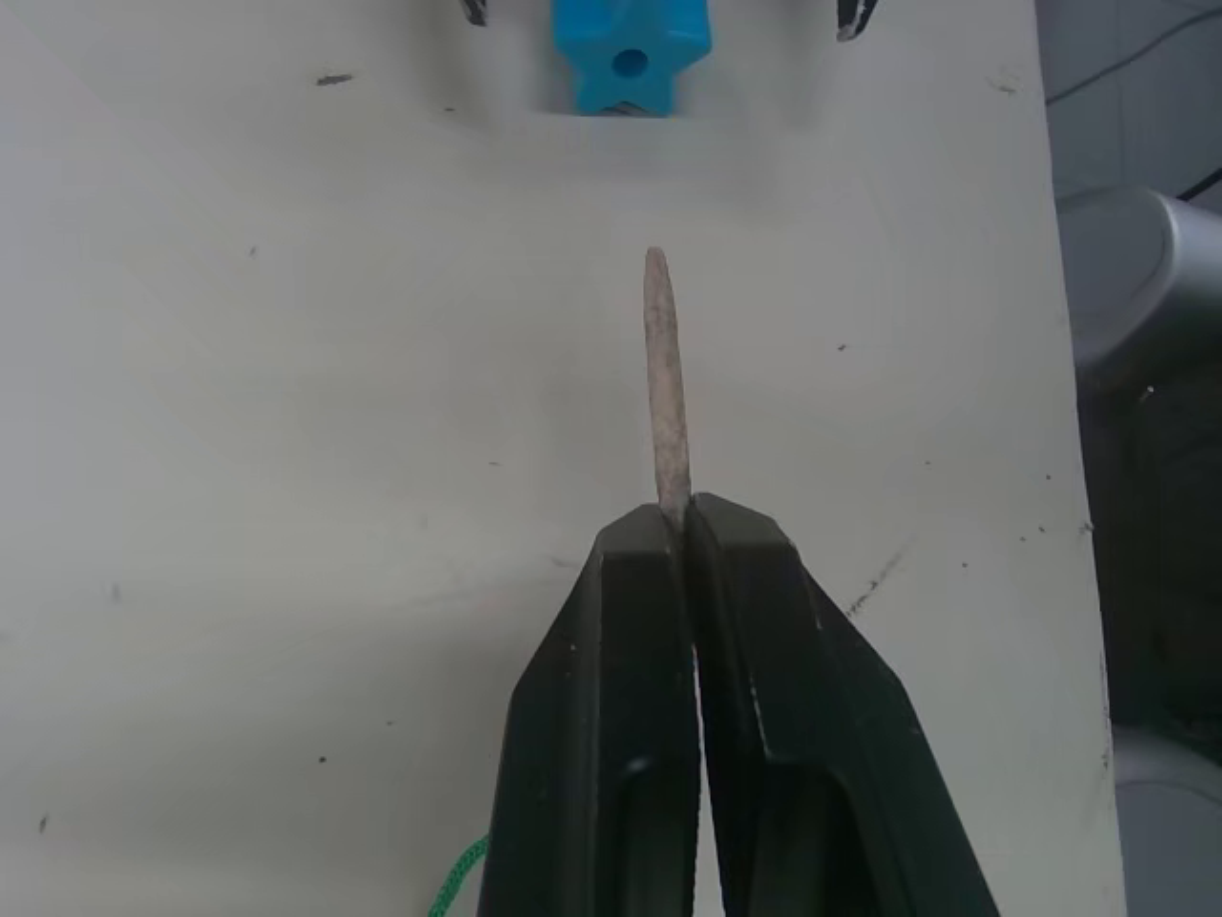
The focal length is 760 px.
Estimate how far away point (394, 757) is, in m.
0.11
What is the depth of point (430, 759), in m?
0.11
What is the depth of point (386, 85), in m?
0.16
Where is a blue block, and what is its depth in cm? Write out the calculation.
Position in the image: (625, 48)
Endpoints: (568, 57), (699, 57)
Size in pixels = 699 - 568 = 131 px
True size: about 2.6 cm
Distance from the camera = focal length * true size / size in pixels = 760 * 2.6 / 131 = 15.1 cm
